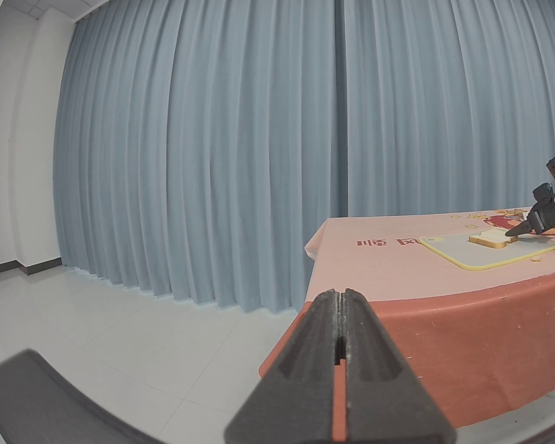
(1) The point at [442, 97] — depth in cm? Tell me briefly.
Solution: Close to 90.7 centimetres.
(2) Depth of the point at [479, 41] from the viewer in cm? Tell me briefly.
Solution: Approximately 73.6 centimetres.
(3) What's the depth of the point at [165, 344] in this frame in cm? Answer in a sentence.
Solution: It's roughly 118.3 centimetres from the lens.
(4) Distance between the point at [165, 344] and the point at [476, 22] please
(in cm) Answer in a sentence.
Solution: I'd say 272.2 centimetres.
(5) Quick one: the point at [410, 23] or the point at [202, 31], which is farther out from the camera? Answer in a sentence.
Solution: The point at [202, 31] is more distant.
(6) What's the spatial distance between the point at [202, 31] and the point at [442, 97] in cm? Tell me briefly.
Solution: About 163.5 centimetres, straight-line.
